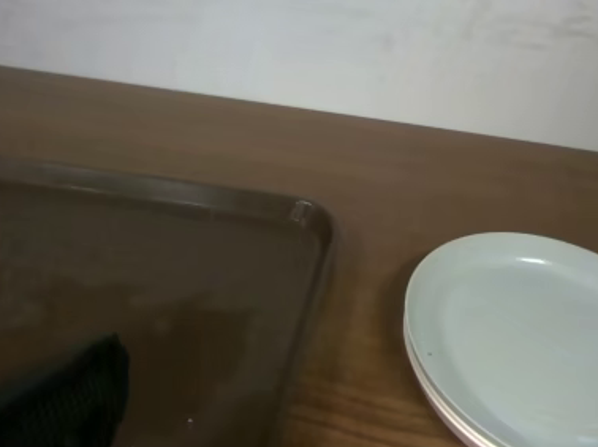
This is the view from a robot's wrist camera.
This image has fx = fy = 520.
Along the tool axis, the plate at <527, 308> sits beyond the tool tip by 20.6 cm.
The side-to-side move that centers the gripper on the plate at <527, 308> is 10.5 cm right.
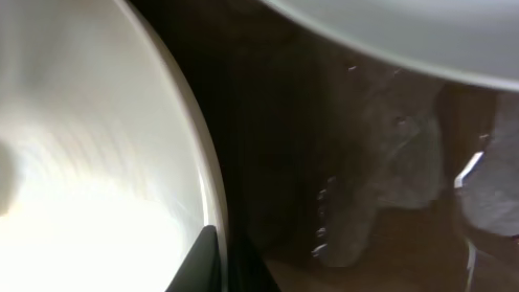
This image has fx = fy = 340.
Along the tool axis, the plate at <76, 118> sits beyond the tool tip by 3.3 cm.
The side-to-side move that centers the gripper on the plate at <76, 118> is 5.0 cm left.
